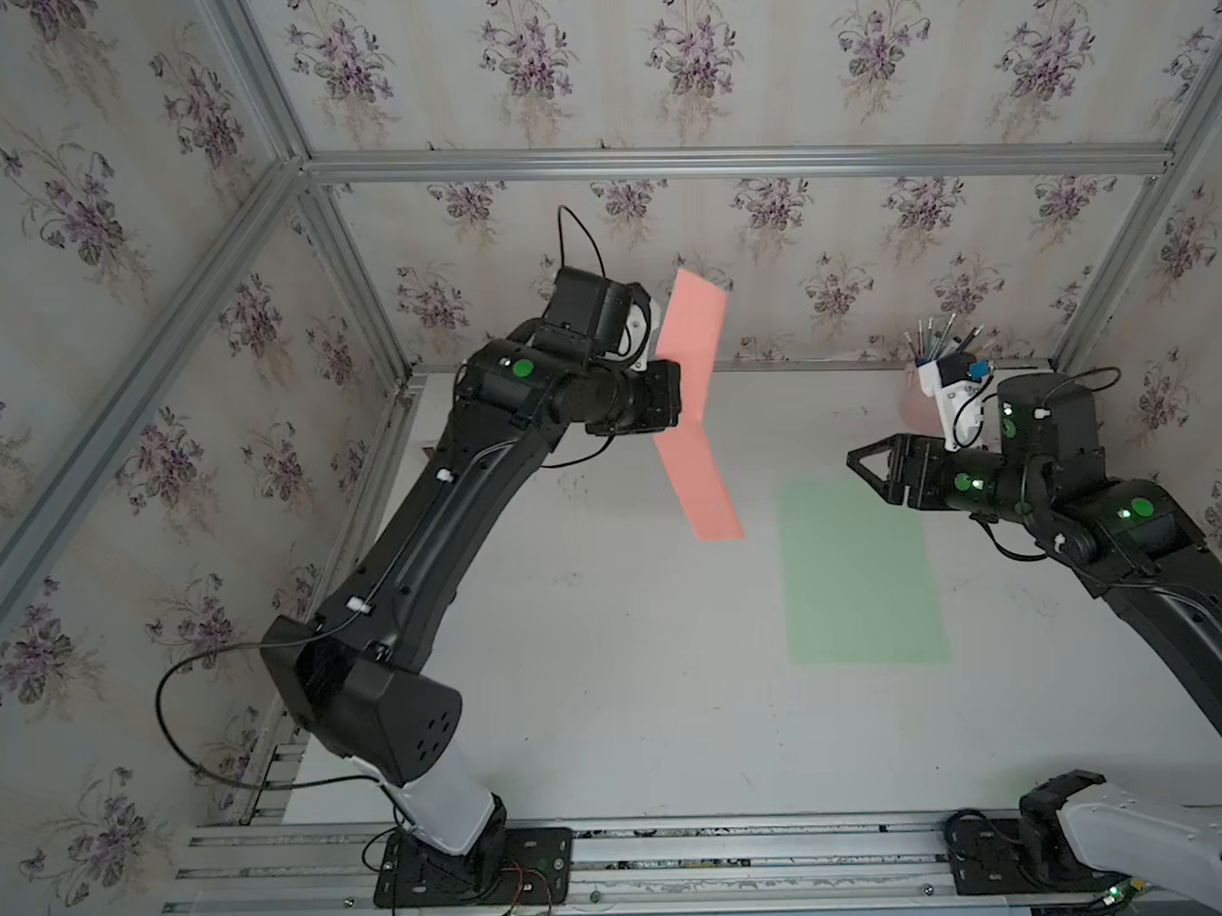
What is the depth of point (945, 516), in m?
0.634
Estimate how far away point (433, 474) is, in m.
0.473
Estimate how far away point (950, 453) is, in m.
0.632
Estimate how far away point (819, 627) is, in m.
0.918
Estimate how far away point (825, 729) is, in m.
0.839
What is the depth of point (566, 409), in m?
0.519
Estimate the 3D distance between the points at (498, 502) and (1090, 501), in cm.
42.7
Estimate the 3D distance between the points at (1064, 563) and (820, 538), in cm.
51.2
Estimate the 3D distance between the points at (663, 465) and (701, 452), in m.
0.100
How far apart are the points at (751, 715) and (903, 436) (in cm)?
42.7
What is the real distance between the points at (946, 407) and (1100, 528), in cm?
18.6
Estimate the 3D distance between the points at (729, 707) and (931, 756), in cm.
24.5
